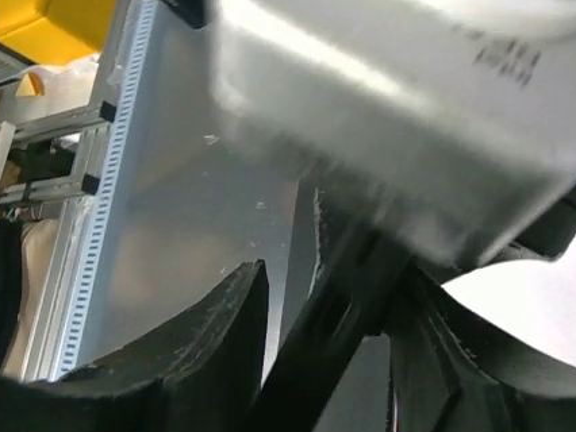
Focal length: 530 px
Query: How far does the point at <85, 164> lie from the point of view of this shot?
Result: approximately 33.7 in
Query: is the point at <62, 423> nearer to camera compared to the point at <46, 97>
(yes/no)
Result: yes
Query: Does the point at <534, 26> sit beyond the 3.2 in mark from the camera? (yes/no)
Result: no
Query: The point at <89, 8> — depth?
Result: approximately 90.3 in
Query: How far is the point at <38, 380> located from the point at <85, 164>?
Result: approximately 12.8 in
